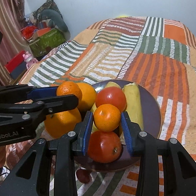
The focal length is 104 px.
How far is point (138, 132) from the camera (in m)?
0.082
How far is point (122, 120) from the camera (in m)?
0.108
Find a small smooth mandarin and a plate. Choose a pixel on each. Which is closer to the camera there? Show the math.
Small smooth mandarin: at (106, 117), depth: about 11.7 cm
Plate: at (152, 112), depth: about 16.4 cm
Compare the depths: 11.7 < 16.4
Closer to the camera: small smooth mandarin
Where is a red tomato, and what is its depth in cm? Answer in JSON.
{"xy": [103, 146], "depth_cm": 11.2}
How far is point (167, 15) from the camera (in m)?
0.793
